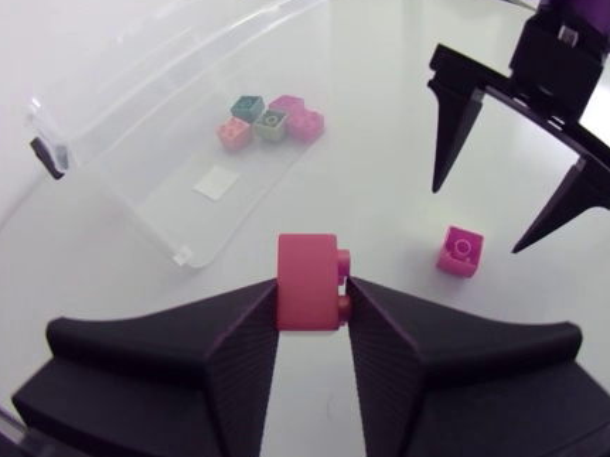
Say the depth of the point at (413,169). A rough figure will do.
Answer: approximately 31cm
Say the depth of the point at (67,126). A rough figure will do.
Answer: approximately 23cm
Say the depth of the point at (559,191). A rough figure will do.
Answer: approximately 16cm
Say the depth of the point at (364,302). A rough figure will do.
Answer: approximately 8cm
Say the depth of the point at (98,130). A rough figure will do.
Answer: approximately 13cm
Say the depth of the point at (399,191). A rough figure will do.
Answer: approximately 30cm
